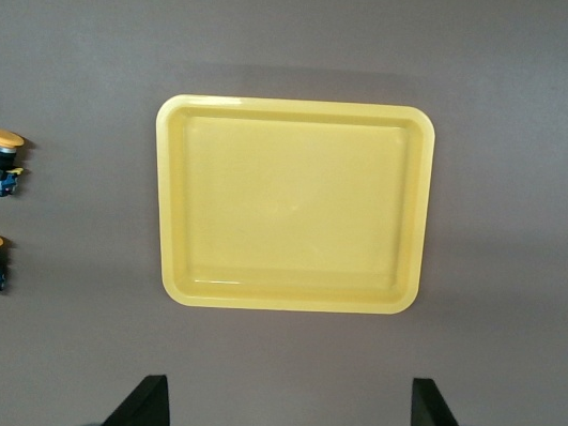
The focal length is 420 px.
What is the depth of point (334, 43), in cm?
49.7
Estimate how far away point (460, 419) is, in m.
0.62
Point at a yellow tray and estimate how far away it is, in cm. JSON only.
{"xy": [292, 198], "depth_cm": 53.9}
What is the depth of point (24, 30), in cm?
48.8
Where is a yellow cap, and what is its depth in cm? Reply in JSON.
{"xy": [2, 138], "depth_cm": 49.4}
